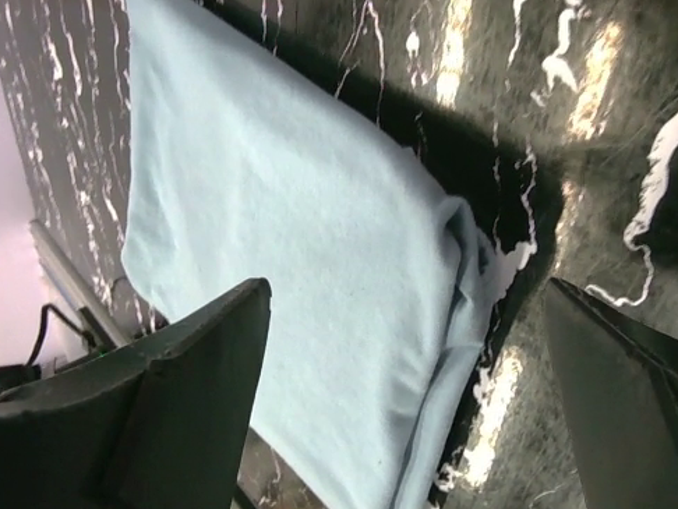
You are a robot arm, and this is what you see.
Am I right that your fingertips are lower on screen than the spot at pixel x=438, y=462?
No.

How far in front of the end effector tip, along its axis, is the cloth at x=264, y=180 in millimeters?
Approx. 82 mm.

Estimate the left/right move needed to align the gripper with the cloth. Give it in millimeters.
Left 61 mm.

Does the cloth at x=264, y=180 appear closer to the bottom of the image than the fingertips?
No.

